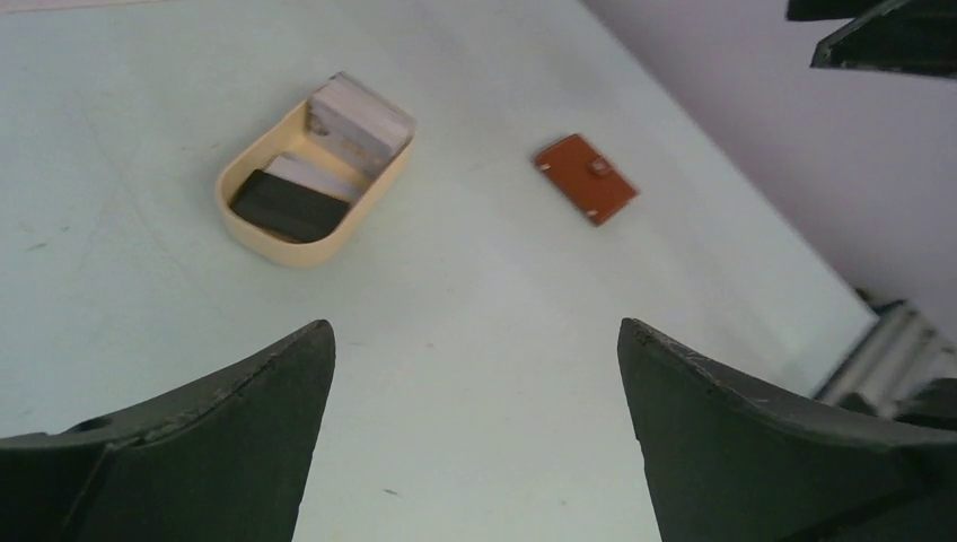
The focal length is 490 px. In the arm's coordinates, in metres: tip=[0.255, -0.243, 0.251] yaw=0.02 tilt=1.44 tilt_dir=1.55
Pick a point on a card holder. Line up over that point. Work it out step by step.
Card holder: pixel (572, 164)
Spot straight below the gripper: (375, 468)
Error right in the image ≈ 0.180 m
Error up in the image ≈ 0.325 m
Image right, in the arm's axes = (cos(yaw), sin(yaw)) = (cos(0.02), sin(0.02)) = (1.000, 0.020)
Image up, in the arm's axes = (-sin(yaw), cos(yaw)) = (-0.020, 1.000)
Move = error right × image right + error up × image up = 0.180 × (1.000, 0.020) + 0.325 × (-0.020, 1.000) = (0.173, 0.329) m
New position = tip + move = (0.255, -0.243) + (0.173, 0.329) = (0.428, 0.086) m
Length of the move = √(0.173² + 0.329²) = 0.372 m
Lined up before moving (within 0.02 m)? 0.372 ≥ 0.02, so no
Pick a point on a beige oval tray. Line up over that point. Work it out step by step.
Beige oval tray: pixel (287, 138)
Spot straight below the gripper: (375, 468)
Error right in the image ≈ -0.114 m
Error up in the image ≈ 0.270 m
Image right, in the arm's axes = (cos(yaw), sin(yaw)) = (cos(0.02), sin(0.02)) = (1.000, 0.020)
Image up, in the arm's axes = (-sin(yaw), cos(yaw)) = (-0.020, 1.000)
Move = error right × image right + error up × image up = -0.114 × (1.000, 0.020) + 0.270 × (-0.020, 1.000) = (-0.119, 0.268) m
New position = tip + move = (0.255, -0.243) + (-0.119, 0.268) = (0.136, 0.025) m
Length of the move = √((-0.119)² + 0.268²) = 0.293 m
Lined up before moving (within 0.02 m)? 0.293 ≥ 0.02, so no
